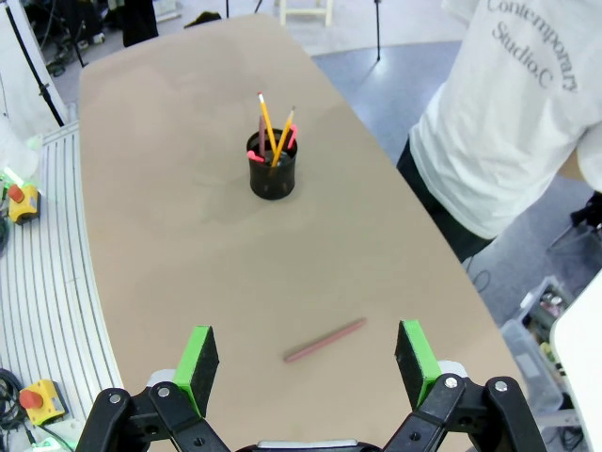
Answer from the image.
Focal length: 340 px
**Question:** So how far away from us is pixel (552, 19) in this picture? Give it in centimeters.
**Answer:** 32.7 cm

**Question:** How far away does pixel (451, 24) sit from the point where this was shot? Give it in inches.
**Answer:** 108.6 in

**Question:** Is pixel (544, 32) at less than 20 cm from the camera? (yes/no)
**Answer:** No

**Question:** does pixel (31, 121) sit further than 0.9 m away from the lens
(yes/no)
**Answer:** Yes

